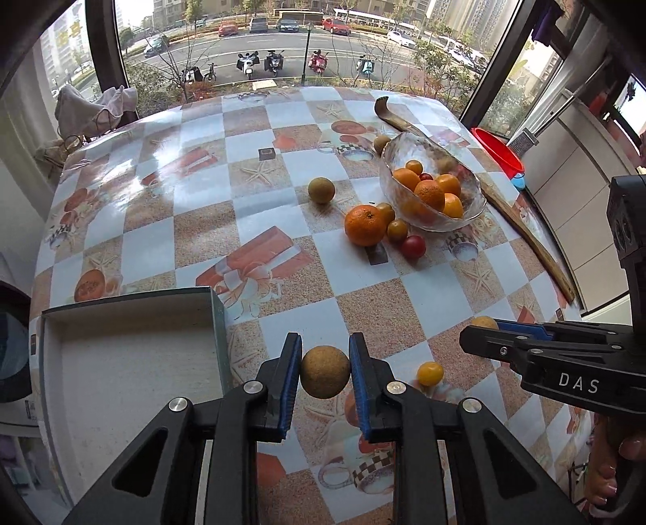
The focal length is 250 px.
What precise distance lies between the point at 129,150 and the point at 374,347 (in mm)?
421

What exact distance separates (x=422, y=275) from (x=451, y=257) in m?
0.050

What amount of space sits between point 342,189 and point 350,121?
157mm

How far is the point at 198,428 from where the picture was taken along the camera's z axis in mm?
61

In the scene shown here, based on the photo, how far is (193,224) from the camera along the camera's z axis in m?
0.219

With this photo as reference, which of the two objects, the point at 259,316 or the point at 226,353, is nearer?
the point at 226,353

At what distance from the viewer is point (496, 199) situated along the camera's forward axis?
29.2 centimetres

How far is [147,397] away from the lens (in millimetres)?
145

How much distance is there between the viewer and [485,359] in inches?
8.00

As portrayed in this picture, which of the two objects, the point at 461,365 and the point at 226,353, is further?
the point at 461,365

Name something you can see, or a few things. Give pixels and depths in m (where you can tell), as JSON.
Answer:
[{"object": "glass bowl", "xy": [472, 210]}, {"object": "red tomato", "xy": [413, 246], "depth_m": 0.224}, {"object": "open white box", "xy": [121, 364], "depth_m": 0.151}, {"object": "loose longan", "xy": [321, 190], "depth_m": 0.233}, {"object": "round tan longan", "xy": [325, 372], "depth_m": 0.102}]

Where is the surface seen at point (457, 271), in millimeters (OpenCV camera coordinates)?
(141, -5, 240)

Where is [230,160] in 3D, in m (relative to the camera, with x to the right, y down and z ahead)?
(-0.114, -0.139, 0.261)

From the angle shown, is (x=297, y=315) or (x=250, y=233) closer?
(x=297, y=315)

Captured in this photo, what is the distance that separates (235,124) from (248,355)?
307 mm

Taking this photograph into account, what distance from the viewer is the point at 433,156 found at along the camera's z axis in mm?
268

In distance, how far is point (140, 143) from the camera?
0.846 ft

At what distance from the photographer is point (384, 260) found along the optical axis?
232 millimetres
